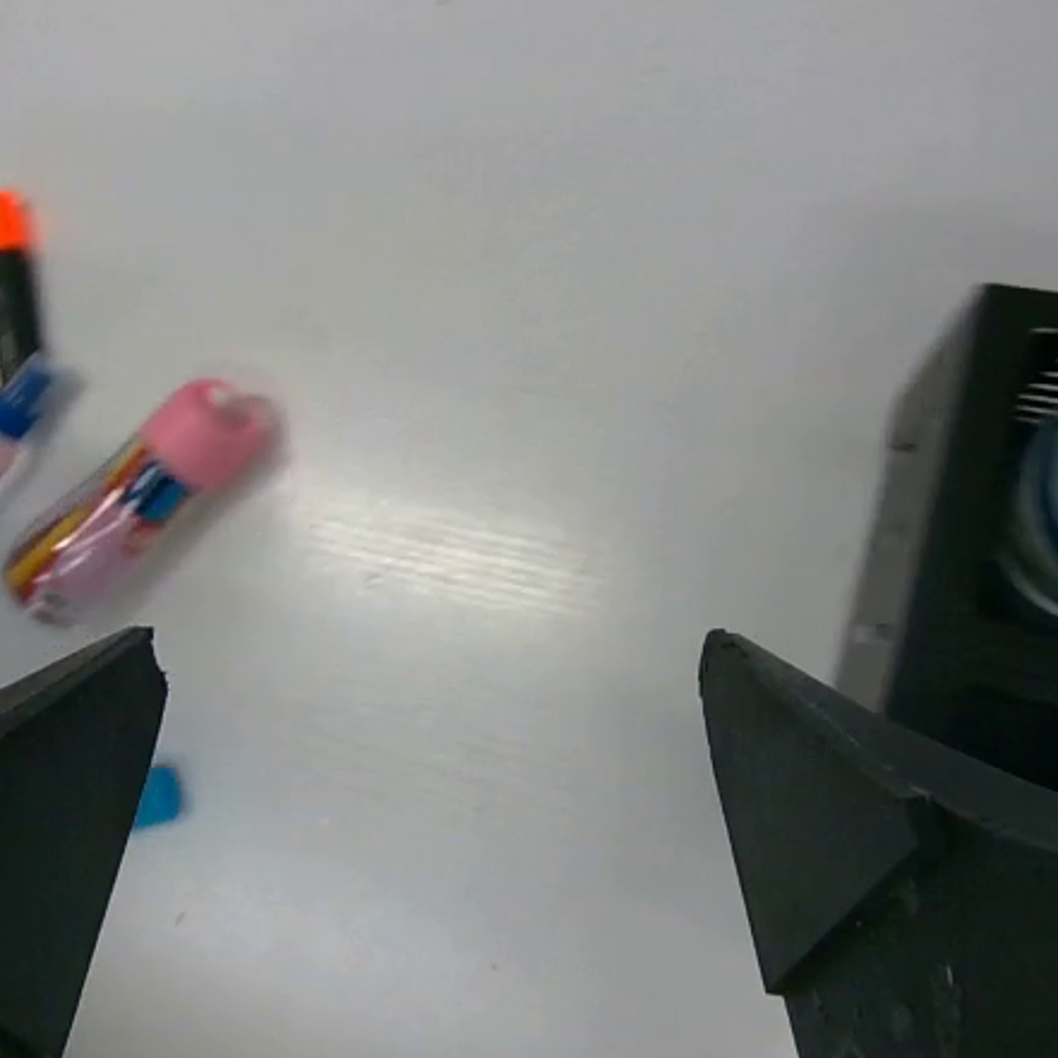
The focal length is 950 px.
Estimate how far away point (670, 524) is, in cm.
38.2
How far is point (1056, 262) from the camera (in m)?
0.353
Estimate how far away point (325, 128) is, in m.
0.444
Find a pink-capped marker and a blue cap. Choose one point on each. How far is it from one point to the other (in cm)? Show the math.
Pink-capped marker: pixel (207, 435), depth ≈ 40.2 cm
Blue cap: pixel (15, 406), depth ≈ 45.0 cm
Difference in the image plane ≈ 10.8 cm
Depth difference = 45.0 − 40.2 = 4.8 cm
Straight-line distance = √(difference in the image plane² + depth difference²) = √(10.8² + 4.8²) = 11.8 cm
